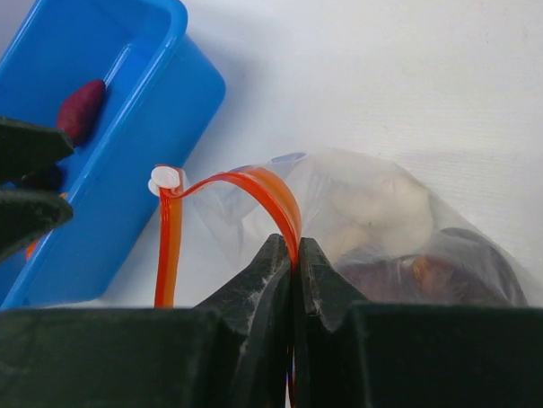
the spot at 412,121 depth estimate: 36.3 centimetres.
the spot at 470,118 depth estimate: 33.6 centimetres.
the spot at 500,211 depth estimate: 30.6 centimetres.
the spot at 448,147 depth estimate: 34.0 centimetres.
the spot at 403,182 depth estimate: 35.1 centimetres.
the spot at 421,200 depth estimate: 34.0 centimetres.
